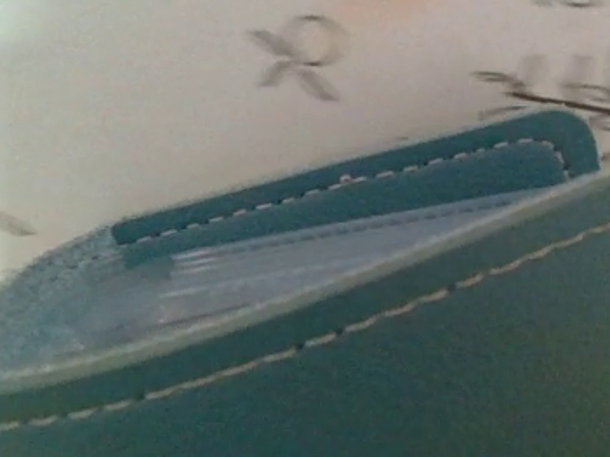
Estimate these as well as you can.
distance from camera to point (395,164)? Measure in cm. 7.7 centimeters
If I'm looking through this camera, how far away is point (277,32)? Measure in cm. 7.9 centimeters
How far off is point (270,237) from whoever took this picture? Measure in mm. 79 millimeters
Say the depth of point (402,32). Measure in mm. 78 millimeters
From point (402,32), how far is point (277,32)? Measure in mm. 14 millimeters
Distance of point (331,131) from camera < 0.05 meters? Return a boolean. false
